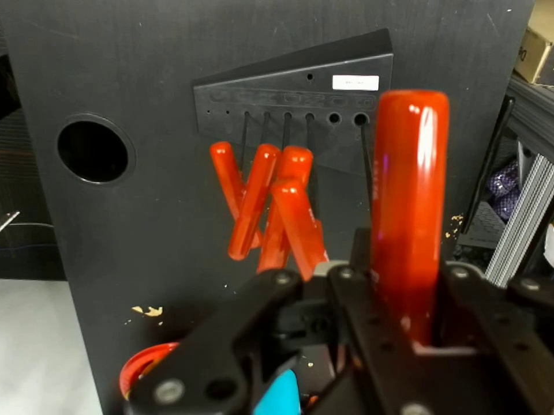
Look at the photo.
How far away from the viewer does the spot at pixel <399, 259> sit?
12.4 cm

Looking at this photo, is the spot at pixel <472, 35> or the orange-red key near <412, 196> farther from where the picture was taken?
the spot at pixel <472, 35>

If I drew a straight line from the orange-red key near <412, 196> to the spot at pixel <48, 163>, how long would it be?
46.7 cm

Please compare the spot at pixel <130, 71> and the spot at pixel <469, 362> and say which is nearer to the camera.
the spot at pixel <469, 362>

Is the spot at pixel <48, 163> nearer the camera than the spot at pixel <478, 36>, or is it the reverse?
the spot at pixel <478, 36>

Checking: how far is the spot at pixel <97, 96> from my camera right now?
44.2 cm

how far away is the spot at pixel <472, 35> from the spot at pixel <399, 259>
36.7 cm

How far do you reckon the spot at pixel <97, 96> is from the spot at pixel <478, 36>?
38.3 cm

